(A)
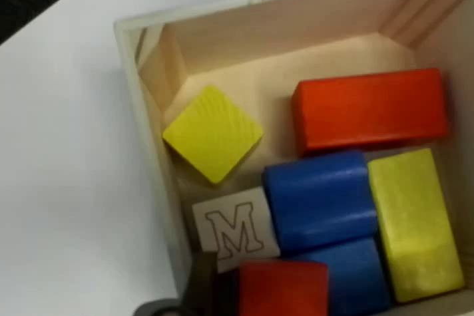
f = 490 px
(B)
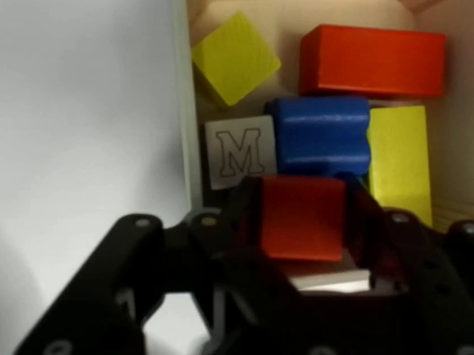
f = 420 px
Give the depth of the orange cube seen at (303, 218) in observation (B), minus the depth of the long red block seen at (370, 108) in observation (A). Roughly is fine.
-0.05 m
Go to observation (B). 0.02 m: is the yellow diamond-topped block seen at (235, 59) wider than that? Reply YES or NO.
YES
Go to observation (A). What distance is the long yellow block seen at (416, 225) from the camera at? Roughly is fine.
0.20 m
